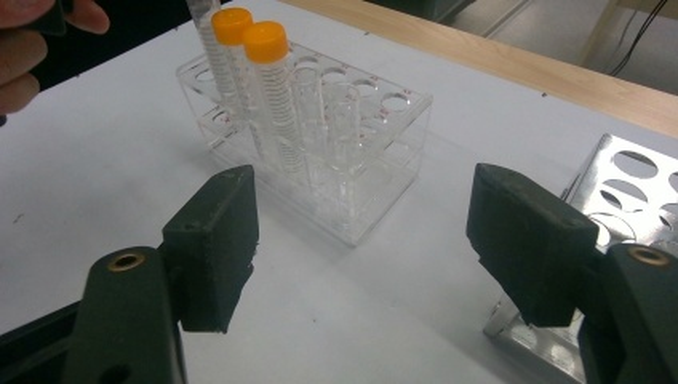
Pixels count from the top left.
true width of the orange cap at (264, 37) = 2 centimetres.
